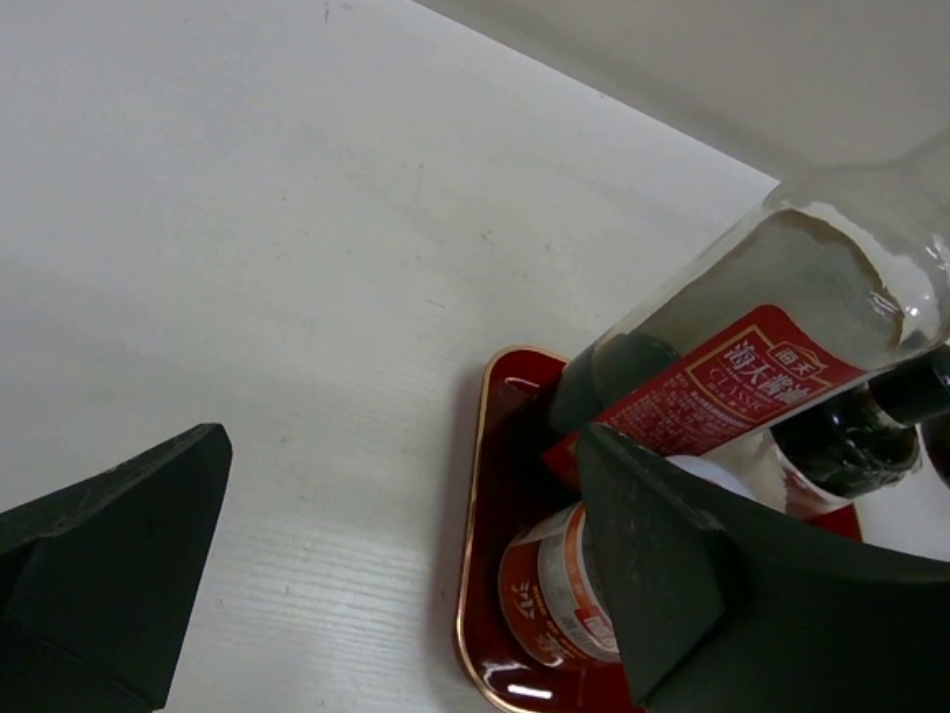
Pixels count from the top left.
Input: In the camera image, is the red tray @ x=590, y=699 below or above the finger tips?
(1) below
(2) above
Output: 1
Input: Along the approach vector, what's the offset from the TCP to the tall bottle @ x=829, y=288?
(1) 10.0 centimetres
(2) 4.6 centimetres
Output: 2
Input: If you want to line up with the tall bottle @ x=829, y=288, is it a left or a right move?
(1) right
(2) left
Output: 1
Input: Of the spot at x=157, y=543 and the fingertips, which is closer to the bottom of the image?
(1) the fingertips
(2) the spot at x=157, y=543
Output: 2
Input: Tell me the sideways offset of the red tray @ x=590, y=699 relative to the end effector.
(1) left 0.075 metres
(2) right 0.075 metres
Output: 2
